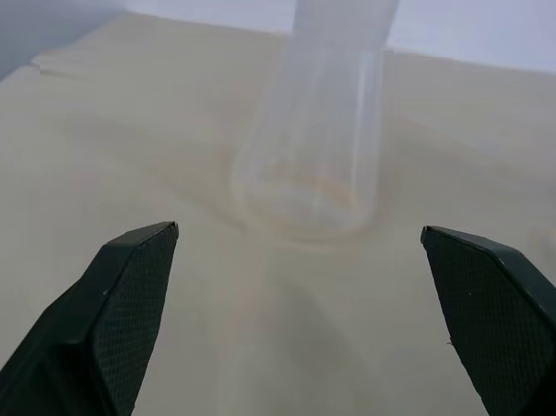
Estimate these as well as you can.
**Question:** What distance separates the surface at (x=509, y=269) from the camera?
A) 14.7 centimetres
B) 10.0 centimetres
C) 6.8 centimetres
D) 4.7 centimetres
**Answer:** C)

**Question:** The surface at (x=52, y=307) closer than 3 centimetres to the lens?
A) No
B) Yes
**Answer:** A)

**Question:** How far is the surface at (x=112, y=243) from where the picture was taken?
A) 1.8 centimetres
B) 3.6 centimetres
C) 7.5 centimetres
D) 0.8 centimetres
**Answer:** C)

**Question:** Taking depth into account, what's the distance between the surface at (x=496, y=269) and the surface at (x=99, y=386)?
A) 14.1 centimetres
B) 50.7 centimetres
C) 7.5 centimetres
D) 26.8 centimetres
**Answer:** C)

**Question:** What depth does the camera see the surface at (x=99, y=386) at?
A) 8.8 centimetres
B) 5.8 centimetres
**Answer:** B)

